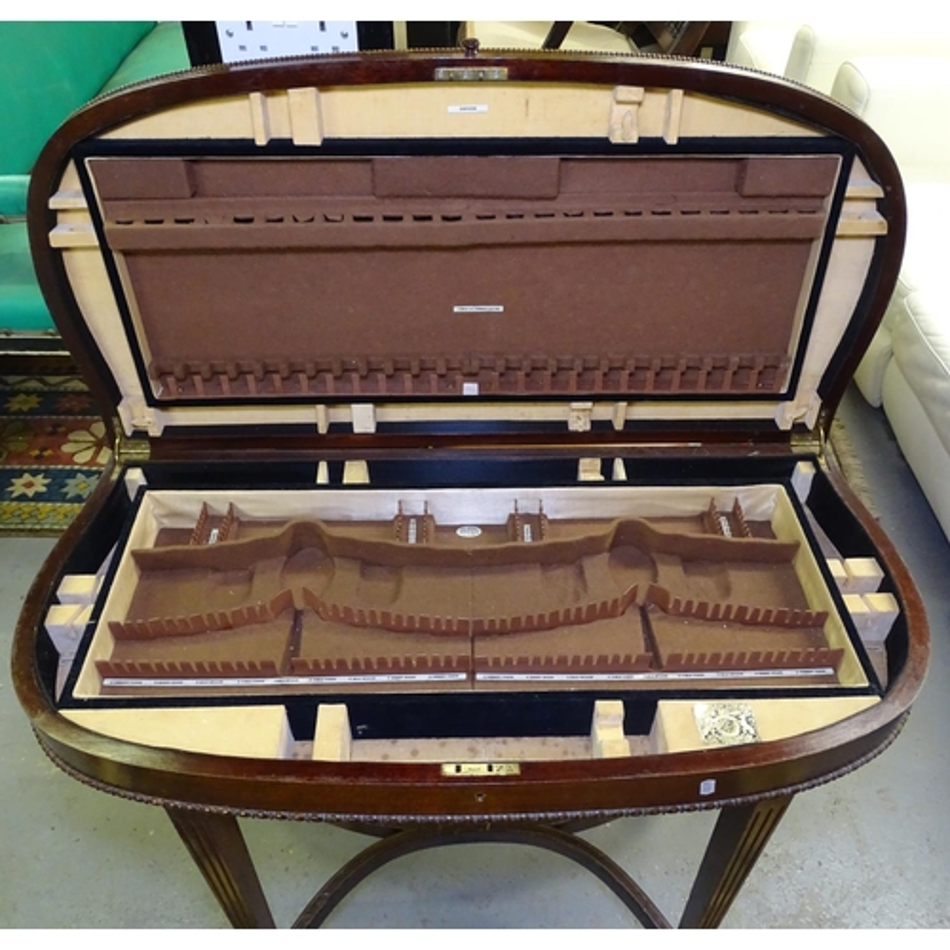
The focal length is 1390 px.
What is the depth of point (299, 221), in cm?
142.8
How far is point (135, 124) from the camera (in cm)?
136.5
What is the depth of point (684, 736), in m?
1.336
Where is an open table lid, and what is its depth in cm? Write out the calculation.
Location: (464, 247)
Edges: (31, 232), (897, 247)
Apparent size = √((897 − 31)² + (247 − 232)²) = 866 px
True size ≈ 90.2 cm
Depth = focal length × true size ÷ apparent size = 1390 × 90.2 ÷ 866 = 144.8 cm
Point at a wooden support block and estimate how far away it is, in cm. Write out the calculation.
Location: (196, 728)
Edges: (63, 715), (291, 736)
Apparent size = √((291 − 63)² + (736 − 715)²) = 229 px
True size ≈ 22.1 cm
Depth = focal length × true size ÷ apparent size = 1390 × 22.1 ÷ 229 = 134.1 cm
